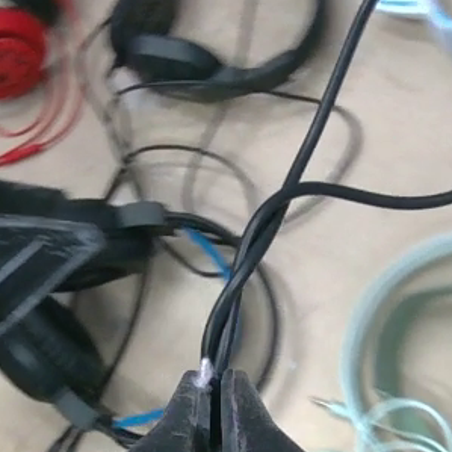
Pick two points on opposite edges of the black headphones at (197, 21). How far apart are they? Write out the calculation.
Physical size ≈ 17.6 cm
Edges: (109, 21), (327, 21)
Size in pixels = 327 - 109 = 218 px
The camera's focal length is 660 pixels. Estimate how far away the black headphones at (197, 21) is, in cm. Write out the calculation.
Depth = focal length * physical size / size in pixels = 660 * 17.6 / 218 = 53.3 cm
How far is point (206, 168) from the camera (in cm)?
55.9
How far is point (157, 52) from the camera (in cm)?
51.3
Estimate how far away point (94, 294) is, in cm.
56.7
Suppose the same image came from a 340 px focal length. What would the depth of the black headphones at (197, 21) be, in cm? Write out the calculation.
Depth = focal length * physical size / size in pixels = 340 * 17.6 / 218 = 27.4 cm
